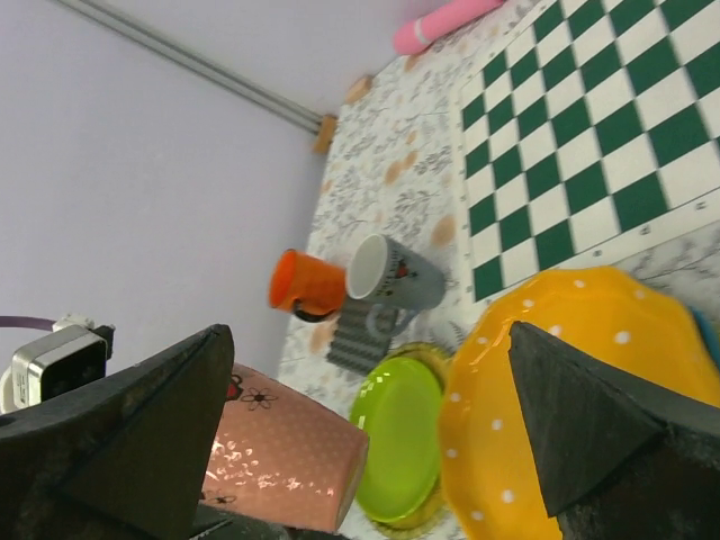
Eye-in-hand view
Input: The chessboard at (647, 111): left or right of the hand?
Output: Relative to the gripper, the chessboard at (647, 111) is on the right.
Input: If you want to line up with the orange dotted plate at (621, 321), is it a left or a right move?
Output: To line up with the orange dotted plate at (621, 321), the gripper must shift right.
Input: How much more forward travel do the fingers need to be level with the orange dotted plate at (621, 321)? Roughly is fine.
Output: To be level with the orange dotted plate at (621, 321), the gripper must still advance 8 centimetres.
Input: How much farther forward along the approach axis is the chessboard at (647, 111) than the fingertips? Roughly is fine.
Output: The chessboard at (647, 111) lies ahead of the gripper tips, along the gripper axis, by 25 centimetres.
